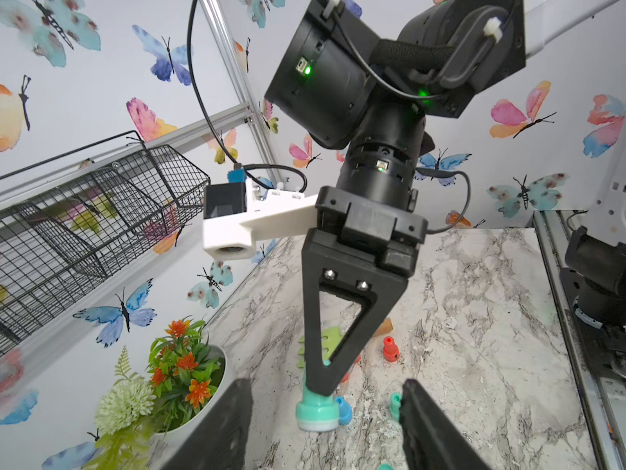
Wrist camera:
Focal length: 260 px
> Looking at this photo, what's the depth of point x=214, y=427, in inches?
~2.7 inches
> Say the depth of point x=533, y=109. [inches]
~21.1 inches
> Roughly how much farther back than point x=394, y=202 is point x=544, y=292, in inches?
~11.8 inches
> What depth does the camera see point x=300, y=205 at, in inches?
~6.2 inches
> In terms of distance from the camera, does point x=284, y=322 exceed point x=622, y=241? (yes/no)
Yes
